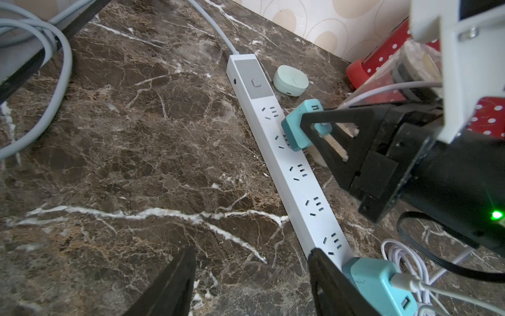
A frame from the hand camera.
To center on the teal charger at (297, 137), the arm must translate right.
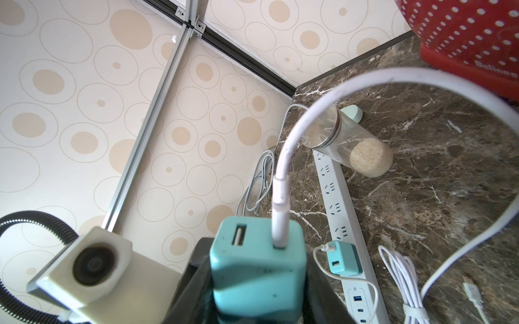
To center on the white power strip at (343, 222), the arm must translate right.
